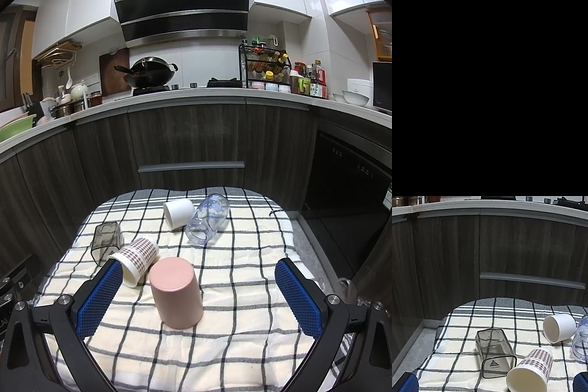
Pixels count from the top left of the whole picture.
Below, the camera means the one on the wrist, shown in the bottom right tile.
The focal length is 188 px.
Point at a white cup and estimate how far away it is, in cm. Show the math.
Pixel: (559, 327)
Opposite edges: (557, 314), (561, 341)
Apparent span = √((561 − 557)² + (341 − 314)²) = 27 px
True span ≈ 6.4 cm
Depth = focal length × true span / apparent span = 188 × 6.4 / 27 = 44.6 cm
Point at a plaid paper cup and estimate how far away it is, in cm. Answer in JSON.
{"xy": [530, 376], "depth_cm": 29.1}
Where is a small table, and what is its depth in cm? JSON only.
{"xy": [443, 327], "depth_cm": 48.6}
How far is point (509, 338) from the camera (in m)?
0.460
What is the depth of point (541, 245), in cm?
86.1
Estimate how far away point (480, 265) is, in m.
0.960
